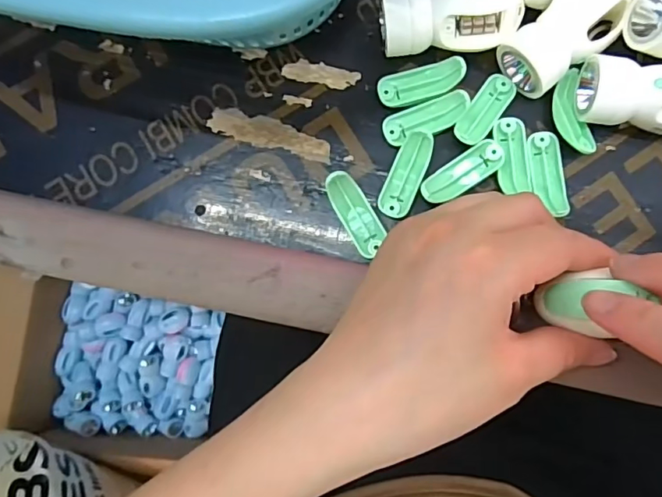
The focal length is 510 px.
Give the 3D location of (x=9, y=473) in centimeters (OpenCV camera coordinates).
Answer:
(-34.3, 24.2, 63.5)

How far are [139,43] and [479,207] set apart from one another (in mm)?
185

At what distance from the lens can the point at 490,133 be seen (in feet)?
0.758

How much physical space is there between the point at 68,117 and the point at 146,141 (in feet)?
0.128

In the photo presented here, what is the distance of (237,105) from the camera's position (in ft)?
0.826

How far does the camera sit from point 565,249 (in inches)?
7.09

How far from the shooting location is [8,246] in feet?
0.821

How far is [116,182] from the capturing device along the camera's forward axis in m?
0.255

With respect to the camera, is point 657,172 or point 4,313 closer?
point 657,172

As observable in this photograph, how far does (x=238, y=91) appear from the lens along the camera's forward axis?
252mm

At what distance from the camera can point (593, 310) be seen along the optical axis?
0.175 m

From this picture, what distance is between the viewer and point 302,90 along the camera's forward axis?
0.249m

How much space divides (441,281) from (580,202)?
105 mm

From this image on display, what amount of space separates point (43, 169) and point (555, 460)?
1.181ft

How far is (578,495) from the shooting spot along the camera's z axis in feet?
1.161

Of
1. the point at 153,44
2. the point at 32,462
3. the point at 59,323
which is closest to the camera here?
the point at 153,44

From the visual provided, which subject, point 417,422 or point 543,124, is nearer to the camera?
point 417,422

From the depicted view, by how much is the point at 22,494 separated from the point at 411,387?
0.631 m

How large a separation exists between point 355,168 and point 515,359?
4.49 inches

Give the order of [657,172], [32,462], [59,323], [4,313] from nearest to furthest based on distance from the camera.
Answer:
[657,172], [32,462], [4,313], [59,323]

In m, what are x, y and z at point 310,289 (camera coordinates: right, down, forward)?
(-0.008, 0.017, 0.231)

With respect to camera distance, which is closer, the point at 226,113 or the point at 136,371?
the point at 226,113

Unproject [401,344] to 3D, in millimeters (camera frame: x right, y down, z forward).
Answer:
(25, 32, 173)
